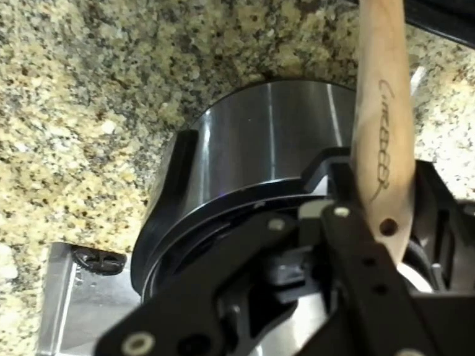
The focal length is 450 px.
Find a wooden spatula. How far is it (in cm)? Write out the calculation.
Position in the image: (383, 142)
Edges: (357, 95), (410, 95)
Size in the image = 410 − 357 = 53 px
True size ≈ 1.9 cm
Depth = focal length × true size ÷ size in the image = 450 × 1.9 ÷ 53 = 16.1 cm
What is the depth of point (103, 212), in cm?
52.2
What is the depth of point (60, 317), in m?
0.869
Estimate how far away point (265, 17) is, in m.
0.404
